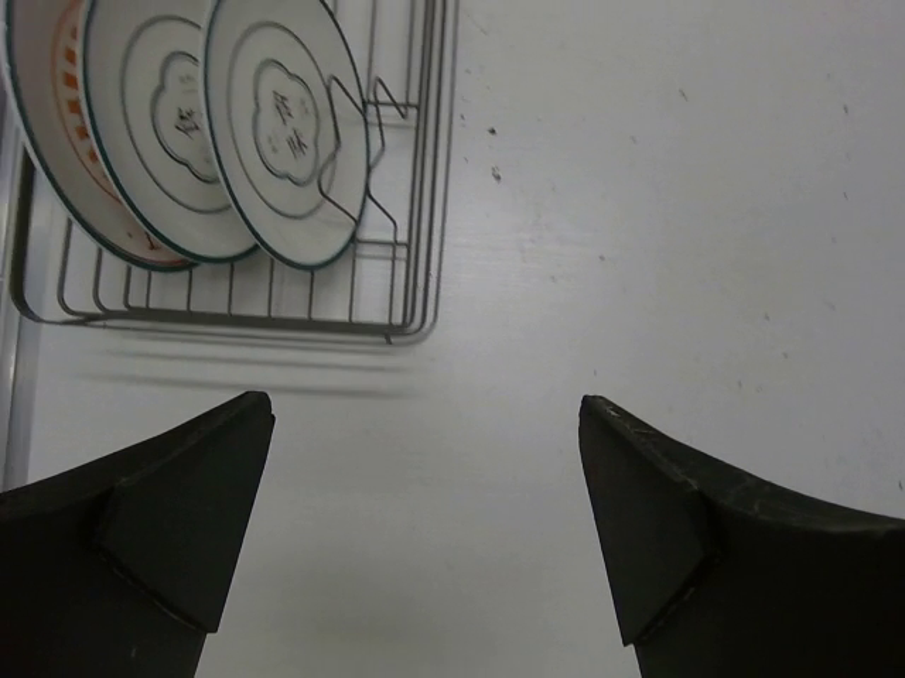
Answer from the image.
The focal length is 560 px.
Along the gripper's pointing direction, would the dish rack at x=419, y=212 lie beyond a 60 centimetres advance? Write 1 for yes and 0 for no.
0
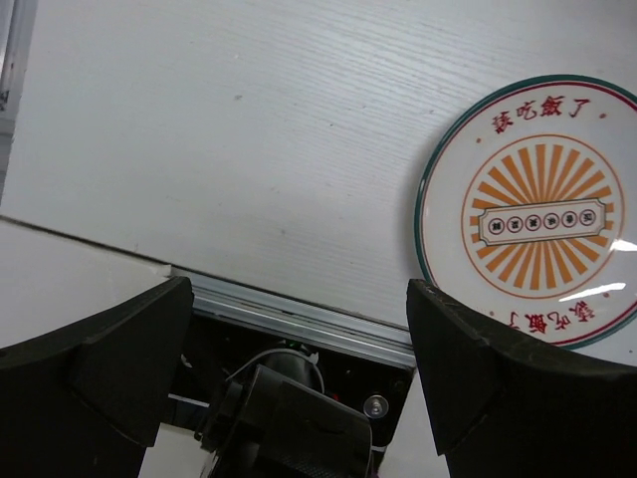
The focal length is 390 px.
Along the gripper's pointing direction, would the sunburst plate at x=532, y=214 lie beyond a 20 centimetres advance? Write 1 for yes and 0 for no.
0
